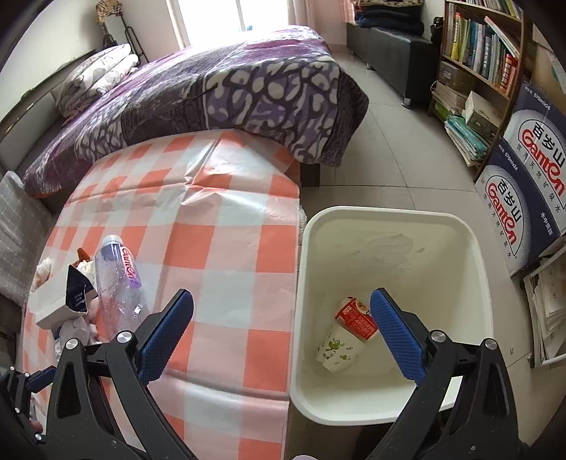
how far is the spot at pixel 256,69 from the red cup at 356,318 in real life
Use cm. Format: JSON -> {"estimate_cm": 52.1}
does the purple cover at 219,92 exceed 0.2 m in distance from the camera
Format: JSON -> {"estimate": true}
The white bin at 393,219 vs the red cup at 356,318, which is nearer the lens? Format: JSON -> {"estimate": "white bin"}
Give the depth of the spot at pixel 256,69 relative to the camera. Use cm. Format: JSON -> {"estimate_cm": 34.3}
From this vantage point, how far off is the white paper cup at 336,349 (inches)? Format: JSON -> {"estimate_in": 13.5}
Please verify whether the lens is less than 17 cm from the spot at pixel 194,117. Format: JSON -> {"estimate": false}
